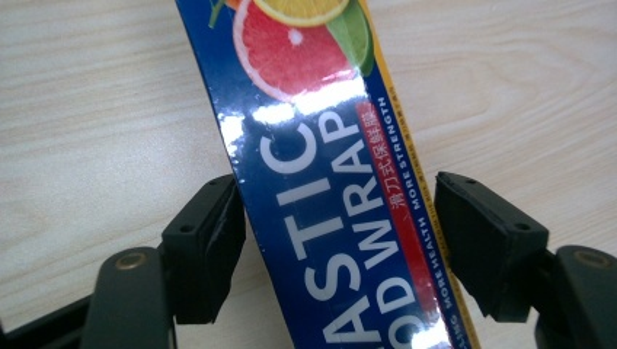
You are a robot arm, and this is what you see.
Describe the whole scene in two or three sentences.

A blue box of plastic food wrap with pictures of citrus fruit lies at an angle on a pale wood-grain surface. Black gripper fingers are positioned on either side of the box.

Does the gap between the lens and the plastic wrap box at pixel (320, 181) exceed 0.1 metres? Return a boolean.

False

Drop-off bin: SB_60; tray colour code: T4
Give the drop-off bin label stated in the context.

The drop-off bin label is SB_60.

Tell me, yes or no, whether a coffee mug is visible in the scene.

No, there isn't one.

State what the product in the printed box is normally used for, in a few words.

Covering or wrapping food.

